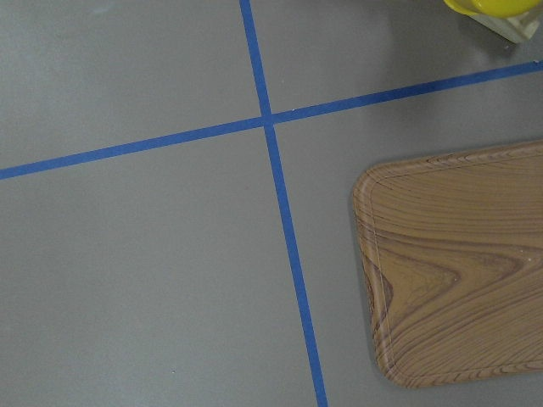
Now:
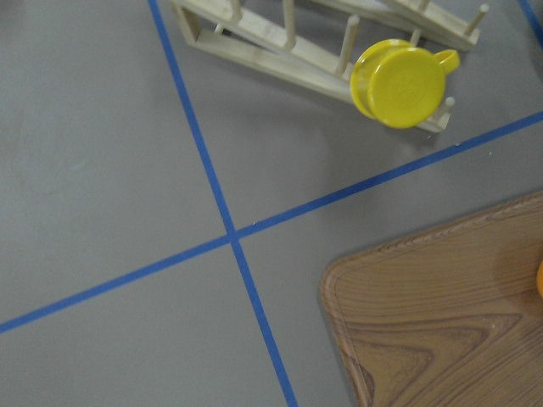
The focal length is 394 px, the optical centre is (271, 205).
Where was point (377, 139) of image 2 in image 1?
[449, 38]
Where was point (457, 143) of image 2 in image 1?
[536, 59]
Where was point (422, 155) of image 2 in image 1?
[494, 65]
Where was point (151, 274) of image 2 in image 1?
[172, 145]
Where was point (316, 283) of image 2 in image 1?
[350, 185]
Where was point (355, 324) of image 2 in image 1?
[385, 233]
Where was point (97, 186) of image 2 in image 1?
[124, 37]
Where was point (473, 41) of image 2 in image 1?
out of view
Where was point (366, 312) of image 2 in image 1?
[400, 223]
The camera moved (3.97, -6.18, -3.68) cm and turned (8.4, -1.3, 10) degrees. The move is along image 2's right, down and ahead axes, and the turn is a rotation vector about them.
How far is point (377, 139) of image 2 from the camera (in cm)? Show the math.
Same point in image 1: (449, 38)
Lens distortion: small
Corrected for the turn = (449, 38) rotated by (-8.4, 1.3, -10) degrees = (424, 74)
Shift in y = 74 - 139 = -65 px
Pixels from centre = 74 - 205 = -131 px
Depth = (focal length · move down - pixels from centre · move ahead) / shift = (394 · (-6.18) - (-131) · (-3.68)) / (-65) = (-2434.92 - 482.08) / (-65) = -2917 / (-65) = 44.9 cm
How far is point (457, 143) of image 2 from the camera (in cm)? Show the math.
Same point in image 1: (536, 59)
Lens distortion: small
Corrected for the turn = (536, 59) rotated by (-8.4, 1.3, -10) degrees = (512, 78)
Shift in y = 78 - 143 = -65 px
Pixels from centre = 78 - 205 = -127 px
Depth = (focal length · move down - pixels from centre · move ahead) / shift = (394 · (-6.18) - (-127) · (-3.68)) / (-65) = (-2434.92 - 467.36) / (-65) = -2902.28 / (-65) = 44.7 cm
